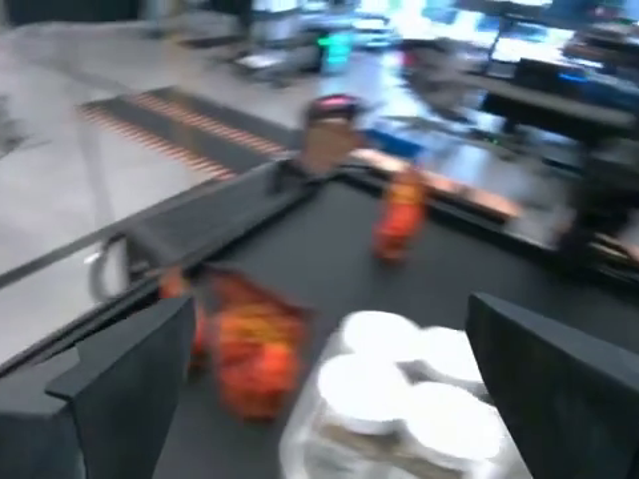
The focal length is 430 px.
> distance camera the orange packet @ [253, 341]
12.0 inches
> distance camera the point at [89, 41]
169.1 inches
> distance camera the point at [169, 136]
110.6 inches
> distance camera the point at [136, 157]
96.9 inches
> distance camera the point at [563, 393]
3.0 inches
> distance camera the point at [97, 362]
2.6 inches
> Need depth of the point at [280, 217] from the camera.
23.1 inches
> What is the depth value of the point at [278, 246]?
20.9 inches
